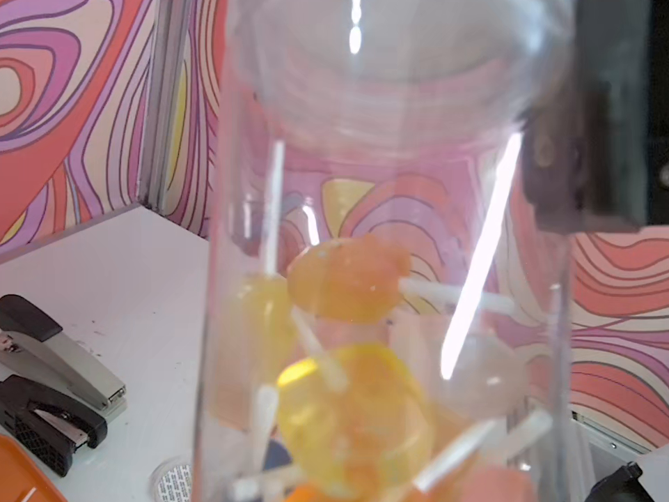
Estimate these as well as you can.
In a 1x2 grid whose cells are indexed by decreasing x, which cell contains the stapler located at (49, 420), column 0 or column 1? column 1
Would turning the camera left swing it away from or toward the stapler? toward
